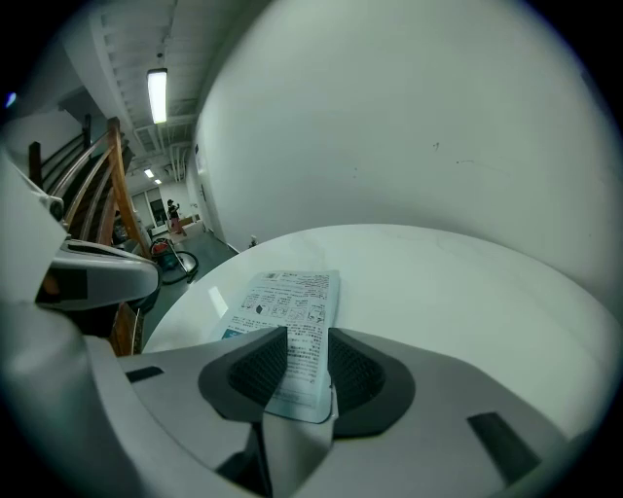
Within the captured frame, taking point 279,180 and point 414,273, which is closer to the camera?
point 414,273

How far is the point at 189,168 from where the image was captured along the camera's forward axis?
2888 mm

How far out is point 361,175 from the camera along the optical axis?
433 mm

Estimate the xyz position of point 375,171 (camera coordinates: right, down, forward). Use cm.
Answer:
(20.8, -26.6, 39.6)

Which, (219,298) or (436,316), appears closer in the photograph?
(436,316)

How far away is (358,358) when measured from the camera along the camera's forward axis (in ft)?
0.234

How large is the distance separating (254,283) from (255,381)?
13.6 centimetres

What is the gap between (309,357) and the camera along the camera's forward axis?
0.336ft

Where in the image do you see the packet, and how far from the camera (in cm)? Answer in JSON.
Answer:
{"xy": [287, 302], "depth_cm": 15.7}

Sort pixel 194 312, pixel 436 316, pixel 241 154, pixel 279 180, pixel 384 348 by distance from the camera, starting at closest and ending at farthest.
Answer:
pixel 384 348 → pixel 436 316 → pixel 194 312 → pixel 279 180 → pixel 241 154

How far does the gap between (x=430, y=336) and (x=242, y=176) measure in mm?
1325

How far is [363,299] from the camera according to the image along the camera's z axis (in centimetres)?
15.3

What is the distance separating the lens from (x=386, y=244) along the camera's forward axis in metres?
0.262

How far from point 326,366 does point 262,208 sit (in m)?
1.043

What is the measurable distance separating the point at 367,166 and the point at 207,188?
8.463 ft

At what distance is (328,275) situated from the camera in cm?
19.2

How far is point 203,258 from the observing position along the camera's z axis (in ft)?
7.051

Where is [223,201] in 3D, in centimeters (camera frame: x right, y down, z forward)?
(-104.6, -68.6, 160.9)
